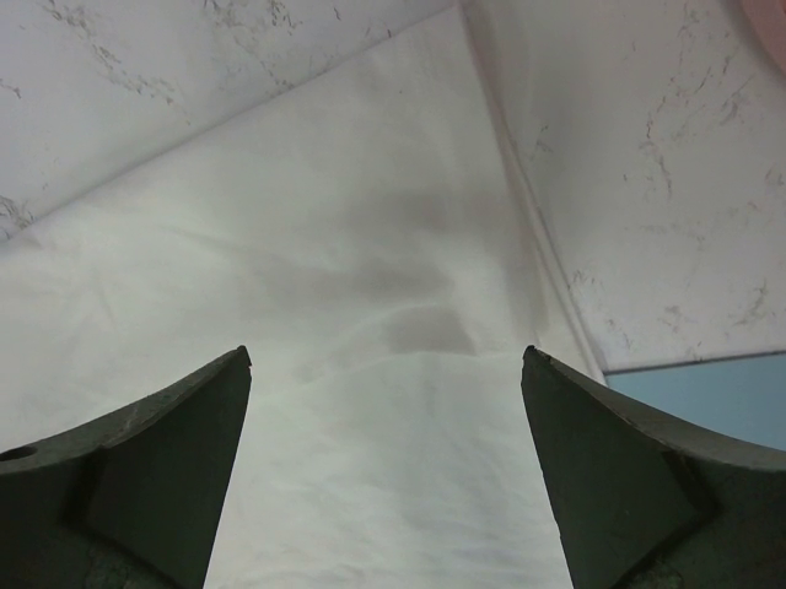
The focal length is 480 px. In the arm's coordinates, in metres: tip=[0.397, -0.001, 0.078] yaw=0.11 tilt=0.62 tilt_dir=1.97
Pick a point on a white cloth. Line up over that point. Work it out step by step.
White cloth: at (339, 232)
Going straight down, the gripper lands at: (415, 303)
Offset right in the picture ≈ -0.033 m
Offset up in the picture ≈ 0.031 m
Picture right, in the arm's axes = (cos(yaw), sin(yaw)) = (cos(0.11), sin(0.11)) = (0.994, 0.110)
Picture up, in the arm's axes = (-sin(yaw), cos(yaw)) = (-0.110, 0.994)
Move = offset right × picture right + offset up × picture up = -0.033 × (0.994, 0.110) + 0.031 × (-0.110, 0.994) = (-0.036, 0.027) m
Goal = tip + move = (0.397, -0.001) + (-0.036, 0.027) = (0.361, 0.026) m
Distance to move = √((-0.036)² + 0.027²) = 0.045 m
Already lined up (within 0.02 m)? 0.045 ≥ 0.02, so no
